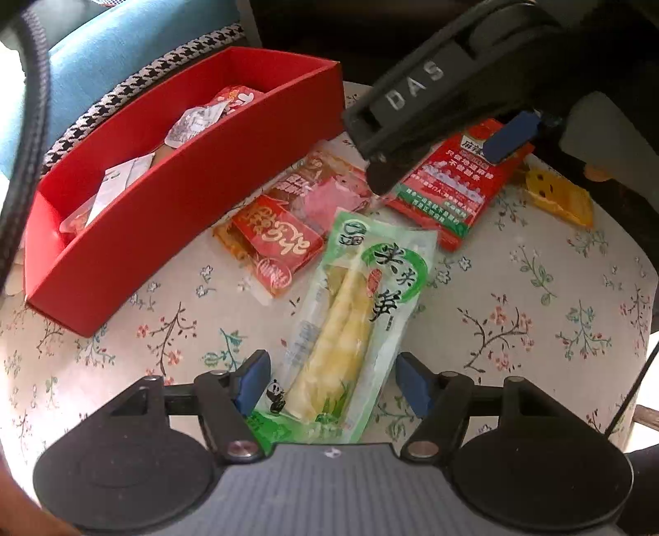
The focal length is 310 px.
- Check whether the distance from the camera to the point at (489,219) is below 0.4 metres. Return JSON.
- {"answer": true}
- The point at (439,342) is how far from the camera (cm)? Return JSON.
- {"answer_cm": 16.2}
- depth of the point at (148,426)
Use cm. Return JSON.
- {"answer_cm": 6.1}
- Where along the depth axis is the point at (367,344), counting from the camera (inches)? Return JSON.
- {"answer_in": 5.5}
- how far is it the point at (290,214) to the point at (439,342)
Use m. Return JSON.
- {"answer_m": 0.122}
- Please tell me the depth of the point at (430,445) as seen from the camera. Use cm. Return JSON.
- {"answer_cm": 6.1}
